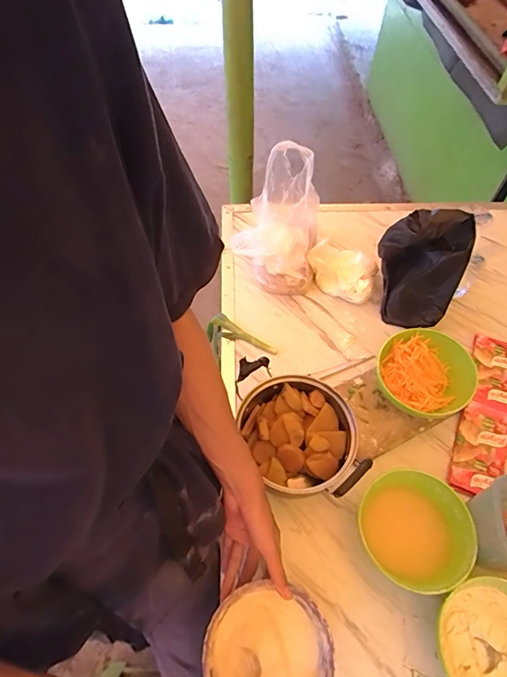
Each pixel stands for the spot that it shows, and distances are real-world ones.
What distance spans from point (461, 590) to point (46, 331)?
60.4cm

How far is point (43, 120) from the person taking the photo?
19.0 centimetres

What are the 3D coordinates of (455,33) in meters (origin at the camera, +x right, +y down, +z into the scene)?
(0.575, -0.870, 1.218)

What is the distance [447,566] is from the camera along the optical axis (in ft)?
1.856

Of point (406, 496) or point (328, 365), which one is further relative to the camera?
point (328, 365)

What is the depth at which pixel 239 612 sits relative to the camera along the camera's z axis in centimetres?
54.3

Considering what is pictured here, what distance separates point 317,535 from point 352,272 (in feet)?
1.584

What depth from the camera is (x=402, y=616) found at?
1.911ft

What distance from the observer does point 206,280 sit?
42.8 cm

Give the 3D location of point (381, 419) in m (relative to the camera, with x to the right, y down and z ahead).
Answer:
(0.215, 0.136, 0.716)

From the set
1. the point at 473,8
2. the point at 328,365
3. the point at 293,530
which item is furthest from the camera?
the point at 473,8

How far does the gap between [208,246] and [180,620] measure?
19.97 inches

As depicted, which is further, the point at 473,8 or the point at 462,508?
the point at 473,8

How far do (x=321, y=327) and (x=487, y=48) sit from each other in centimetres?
94.3

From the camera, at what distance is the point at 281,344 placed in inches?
31.75

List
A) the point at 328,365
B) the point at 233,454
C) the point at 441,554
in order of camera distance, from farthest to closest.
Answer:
the point at 328,365 > the point at 441,554 > the point at 233,454

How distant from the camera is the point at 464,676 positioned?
510mm

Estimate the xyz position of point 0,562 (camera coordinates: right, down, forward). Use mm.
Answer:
(-179, 158, 302)

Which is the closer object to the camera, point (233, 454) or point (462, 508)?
point (233, 454)

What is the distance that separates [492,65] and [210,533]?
1.306 m

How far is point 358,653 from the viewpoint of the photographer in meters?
0.558

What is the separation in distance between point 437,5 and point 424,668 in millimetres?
1620

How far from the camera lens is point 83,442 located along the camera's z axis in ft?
0.967
